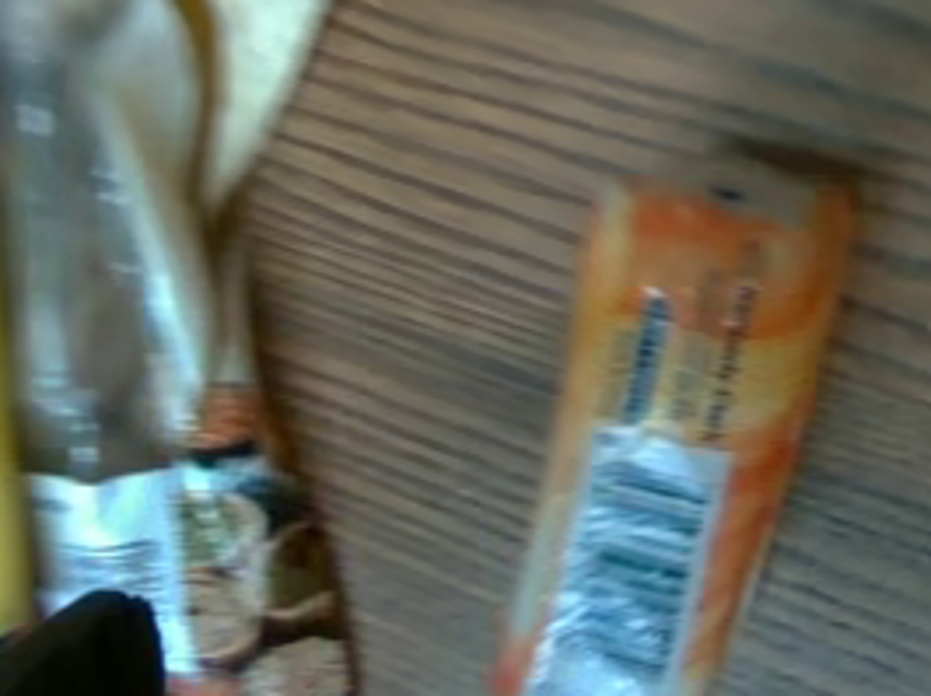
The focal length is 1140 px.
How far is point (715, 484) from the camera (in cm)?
12.5
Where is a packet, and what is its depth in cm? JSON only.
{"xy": [712, 260], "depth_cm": 12.1}
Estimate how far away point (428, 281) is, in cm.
19.2
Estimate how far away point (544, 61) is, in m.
0.181
